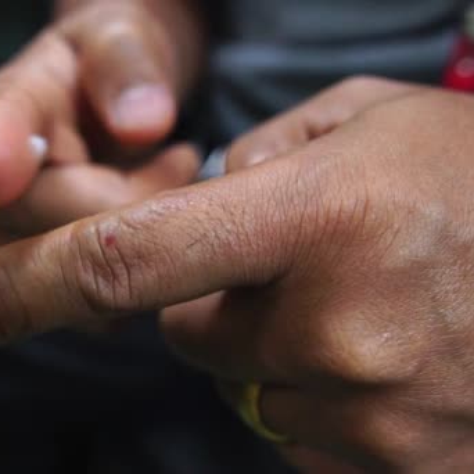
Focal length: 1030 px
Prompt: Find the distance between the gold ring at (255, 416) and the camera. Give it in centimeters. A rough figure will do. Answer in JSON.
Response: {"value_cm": 22}

